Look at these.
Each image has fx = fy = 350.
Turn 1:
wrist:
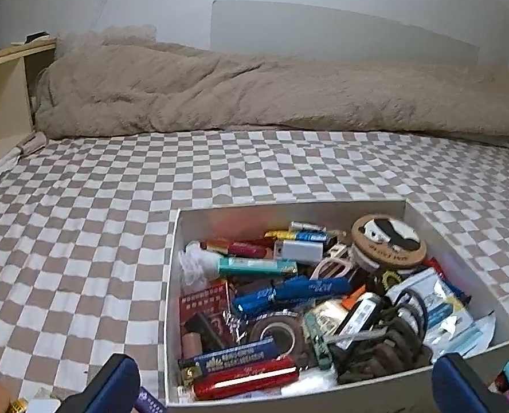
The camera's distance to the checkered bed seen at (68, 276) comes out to 0.448 m.
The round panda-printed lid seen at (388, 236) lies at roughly 0.403 m from the camera.
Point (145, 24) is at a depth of 1.110 m.
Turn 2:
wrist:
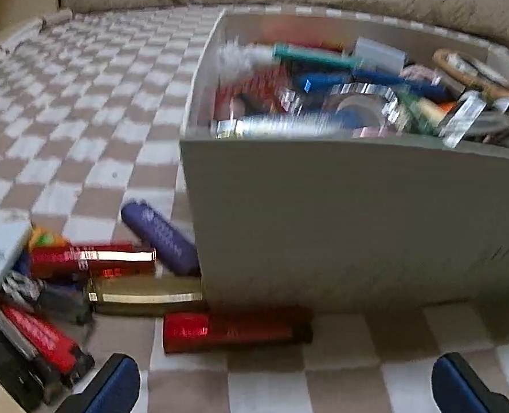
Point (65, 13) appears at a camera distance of 0.729 m.
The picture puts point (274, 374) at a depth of 0.157 m.
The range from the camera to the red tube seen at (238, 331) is 0.170 m.
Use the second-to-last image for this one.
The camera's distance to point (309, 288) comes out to 0.315 m.
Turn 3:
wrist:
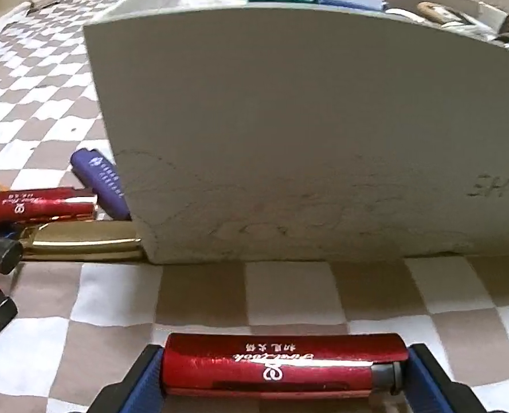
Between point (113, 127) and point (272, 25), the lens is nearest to point (272, 25).
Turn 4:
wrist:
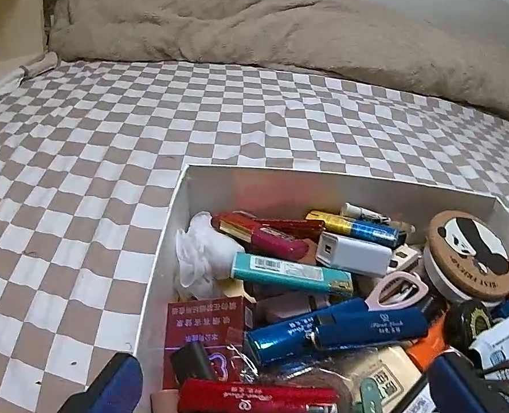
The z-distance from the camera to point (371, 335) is 0.186 m.
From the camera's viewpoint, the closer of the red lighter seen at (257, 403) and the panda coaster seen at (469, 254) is the red lighter.
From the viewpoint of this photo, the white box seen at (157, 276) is 0.195 m away.
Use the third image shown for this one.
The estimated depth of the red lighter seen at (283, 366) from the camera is 0.098 m.
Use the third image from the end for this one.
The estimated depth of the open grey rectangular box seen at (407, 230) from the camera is 0.146 m.
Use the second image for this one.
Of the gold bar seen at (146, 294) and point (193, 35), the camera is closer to the gold bar seen at (146, 294).
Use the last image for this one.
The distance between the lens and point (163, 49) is 0.791 m.
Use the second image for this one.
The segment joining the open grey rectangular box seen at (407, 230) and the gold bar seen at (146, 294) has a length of 0.139 m.
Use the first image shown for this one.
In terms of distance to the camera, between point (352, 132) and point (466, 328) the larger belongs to point (352, 132).
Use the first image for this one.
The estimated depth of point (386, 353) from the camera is 0.223 m.
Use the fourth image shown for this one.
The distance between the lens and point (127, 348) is 0.258 m.
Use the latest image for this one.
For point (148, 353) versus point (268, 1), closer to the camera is point (148, 353).
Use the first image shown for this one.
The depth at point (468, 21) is 1.184 m.
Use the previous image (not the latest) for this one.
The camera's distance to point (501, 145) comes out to 0.117 m.
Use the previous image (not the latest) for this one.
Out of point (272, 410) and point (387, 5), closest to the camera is point (272, 410).
